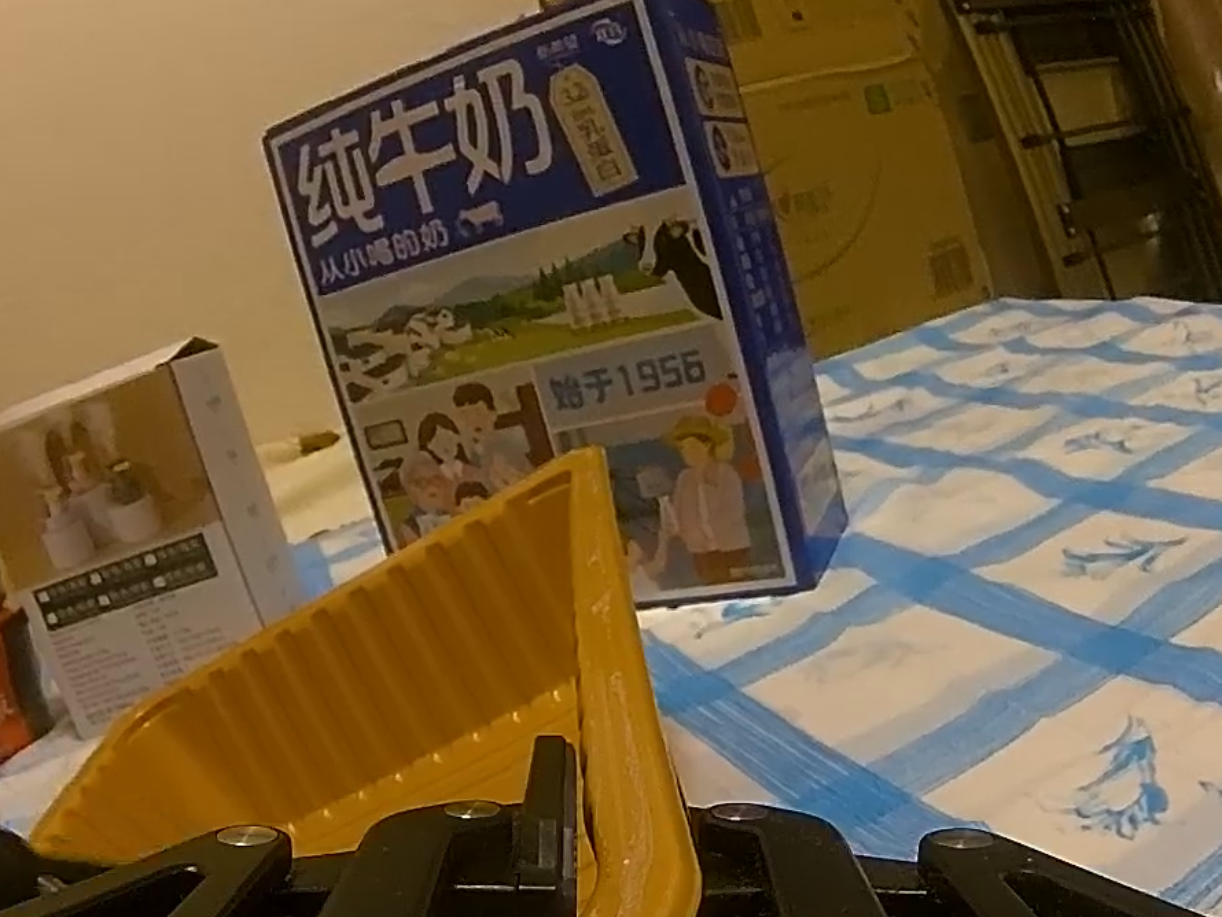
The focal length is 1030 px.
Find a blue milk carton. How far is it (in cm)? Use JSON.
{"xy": [534, 228], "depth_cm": 44.9}
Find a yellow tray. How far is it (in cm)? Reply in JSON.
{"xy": [412, 687], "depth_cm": 34.6}
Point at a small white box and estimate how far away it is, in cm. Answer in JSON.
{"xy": [137, 538], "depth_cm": 50.5}
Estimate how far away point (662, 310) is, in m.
0.440
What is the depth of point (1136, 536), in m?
0.394
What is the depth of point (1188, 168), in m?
1.524
